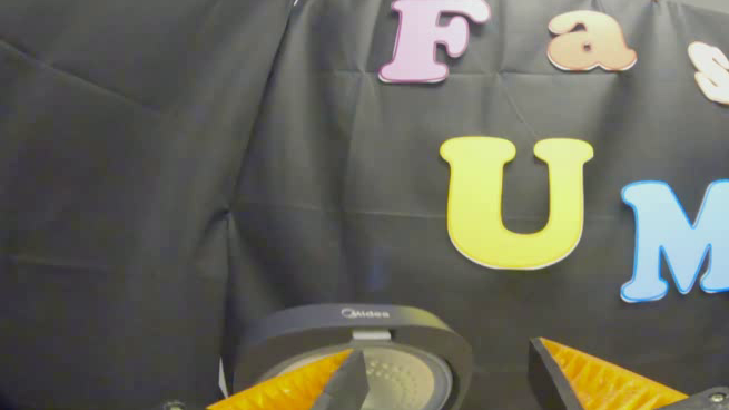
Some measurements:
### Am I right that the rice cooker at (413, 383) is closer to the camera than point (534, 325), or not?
Yes

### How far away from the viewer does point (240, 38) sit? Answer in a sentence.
Point (240, 38) sits about 90.8 cm away.

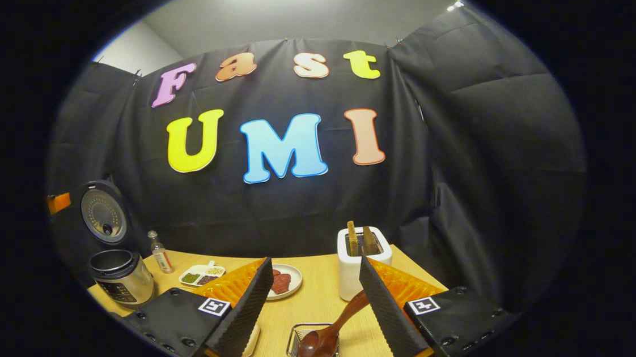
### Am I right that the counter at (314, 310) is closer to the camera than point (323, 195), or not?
Yes

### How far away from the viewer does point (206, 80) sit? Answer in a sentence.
Point (206, 80) sits about 67.9 cm away.

